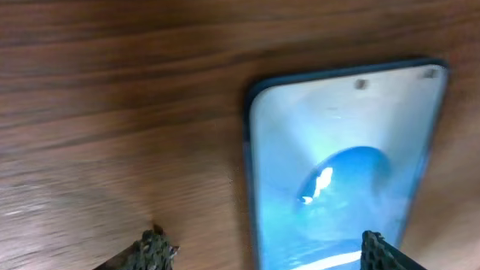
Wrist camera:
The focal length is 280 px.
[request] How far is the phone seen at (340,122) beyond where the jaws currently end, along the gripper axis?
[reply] 1.4 cm
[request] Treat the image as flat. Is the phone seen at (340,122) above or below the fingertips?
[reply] above
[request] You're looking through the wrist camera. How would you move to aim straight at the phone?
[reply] right by 2.4 cm and up by 4.1 cm
